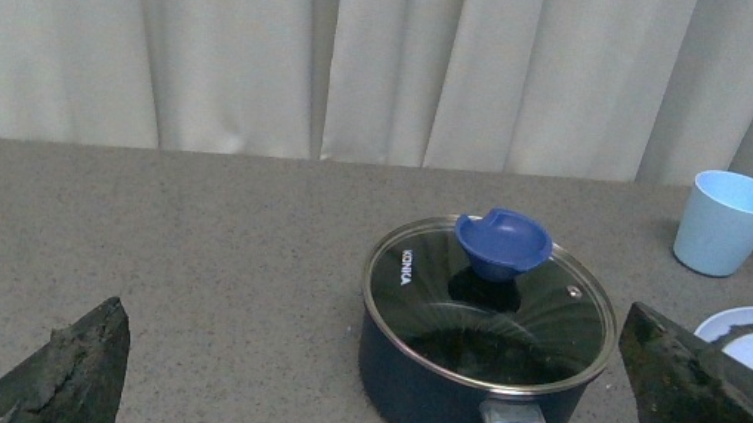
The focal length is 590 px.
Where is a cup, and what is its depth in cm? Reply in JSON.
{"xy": [733, 209], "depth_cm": 53.4}
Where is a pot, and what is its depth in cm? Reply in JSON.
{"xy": [446, 292], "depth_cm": 40.0}
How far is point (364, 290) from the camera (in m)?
0.396
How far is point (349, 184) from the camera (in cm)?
68.1
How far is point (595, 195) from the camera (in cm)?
69.8
